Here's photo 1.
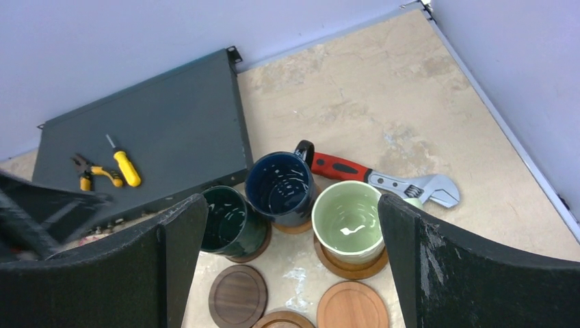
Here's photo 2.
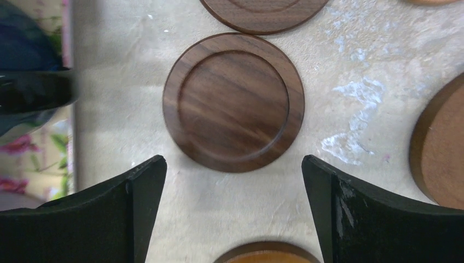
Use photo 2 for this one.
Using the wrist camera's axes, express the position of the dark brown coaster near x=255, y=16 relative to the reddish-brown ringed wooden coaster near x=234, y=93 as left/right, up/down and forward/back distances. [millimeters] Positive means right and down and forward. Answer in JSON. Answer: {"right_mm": 12, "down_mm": -41, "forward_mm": -14}
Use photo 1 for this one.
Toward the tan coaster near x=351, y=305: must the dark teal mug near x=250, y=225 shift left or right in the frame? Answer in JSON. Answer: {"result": "right"}
